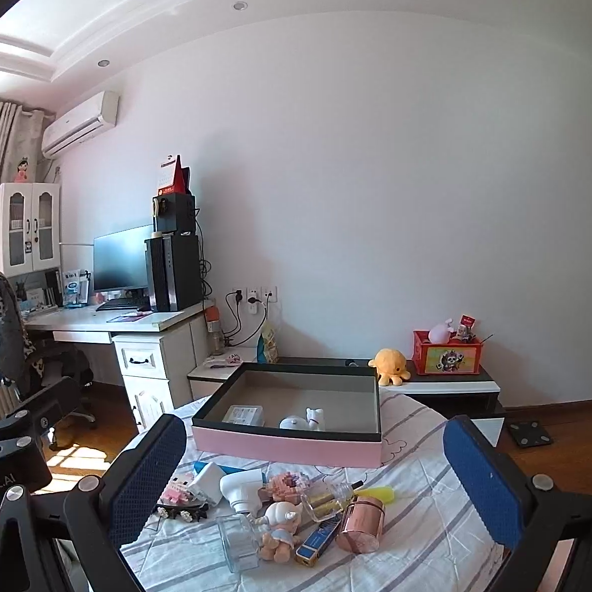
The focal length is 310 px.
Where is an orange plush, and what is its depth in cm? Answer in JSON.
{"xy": [389, 362], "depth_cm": 135.0}
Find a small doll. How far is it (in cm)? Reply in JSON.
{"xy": [283, 515], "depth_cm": 28.6}
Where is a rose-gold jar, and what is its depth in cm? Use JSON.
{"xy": [364, 517], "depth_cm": 26.9}
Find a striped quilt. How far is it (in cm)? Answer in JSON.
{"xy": [436, 560], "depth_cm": 23.3}
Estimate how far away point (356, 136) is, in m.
1.389
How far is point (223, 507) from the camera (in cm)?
32.9
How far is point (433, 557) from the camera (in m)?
0.239
